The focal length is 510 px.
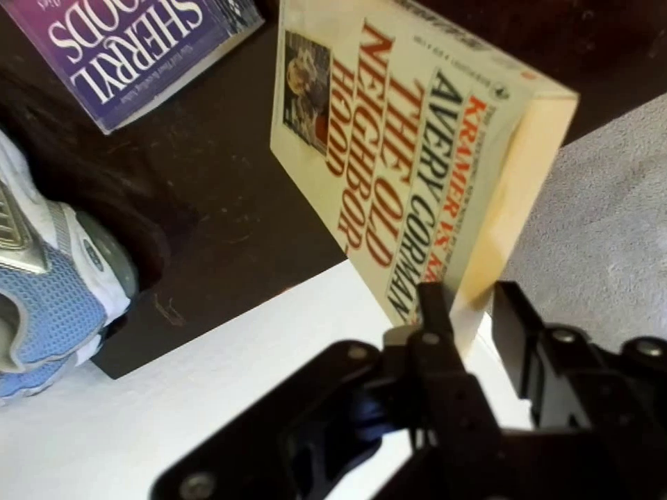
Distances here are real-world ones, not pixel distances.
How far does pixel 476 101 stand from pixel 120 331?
460 millimetres

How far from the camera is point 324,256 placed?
14.12 inches

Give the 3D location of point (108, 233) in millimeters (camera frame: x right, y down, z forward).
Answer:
(-177, -13, 420)

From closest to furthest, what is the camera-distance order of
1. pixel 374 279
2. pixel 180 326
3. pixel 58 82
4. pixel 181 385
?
pixel 374 279, pixel 58 82, pixel 180 326, pixel 181 385

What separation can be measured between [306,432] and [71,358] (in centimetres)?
39.7

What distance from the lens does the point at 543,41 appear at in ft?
0.76

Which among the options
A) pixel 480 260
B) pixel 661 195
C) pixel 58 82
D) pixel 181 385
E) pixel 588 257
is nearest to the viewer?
pixel 480 260

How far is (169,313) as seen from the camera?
463 mm

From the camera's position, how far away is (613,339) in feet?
4.01

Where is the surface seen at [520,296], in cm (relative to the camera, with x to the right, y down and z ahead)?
(5.8, 1.4, 15.2)

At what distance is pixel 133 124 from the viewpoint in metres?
0.36

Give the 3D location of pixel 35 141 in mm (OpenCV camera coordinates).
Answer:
(-221, -81, 403)

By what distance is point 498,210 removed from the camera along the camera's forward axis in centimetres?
14.1

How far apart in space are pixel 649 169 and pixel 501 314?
0.99m

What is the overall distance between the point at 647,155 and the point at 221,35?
3.128 ft

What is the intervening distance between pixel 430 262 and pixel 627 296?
1.17 meters

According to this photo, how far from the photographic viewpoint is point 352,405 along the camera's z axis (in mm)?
114

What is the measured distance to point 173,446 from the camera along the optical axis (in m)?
0.62

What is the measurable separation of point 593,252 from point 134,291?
1.00m

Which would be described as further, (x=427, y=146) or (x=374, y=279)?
(x=374, y=279)

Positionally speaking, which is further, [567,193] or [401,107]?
[567,193]

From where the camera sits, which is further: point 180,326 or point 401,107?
point 180,326

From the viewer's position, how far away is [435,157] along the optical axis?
0.15m
